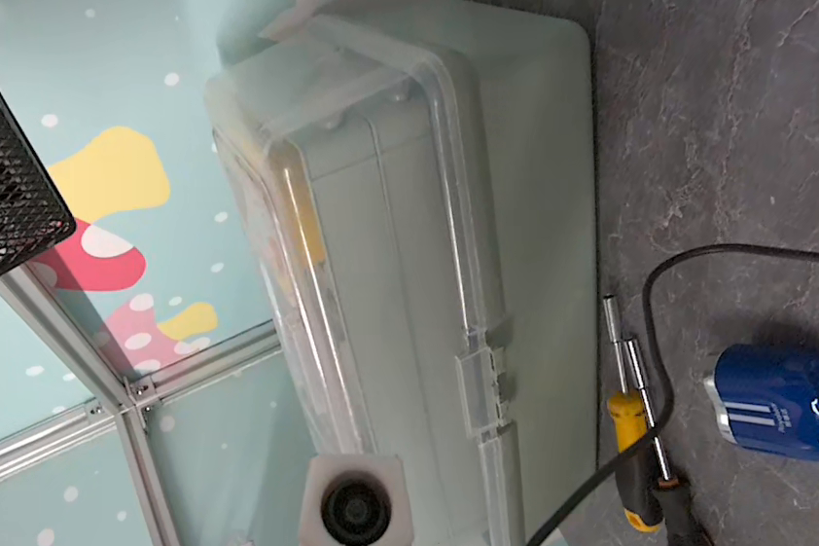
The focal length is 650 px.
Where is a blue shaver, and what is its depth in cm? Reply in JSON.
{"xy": [781, 393], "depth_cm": 32.9}
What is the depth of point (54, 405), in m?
0.836
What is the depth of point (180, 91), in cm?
53.1
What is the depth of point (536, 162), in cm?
40.6
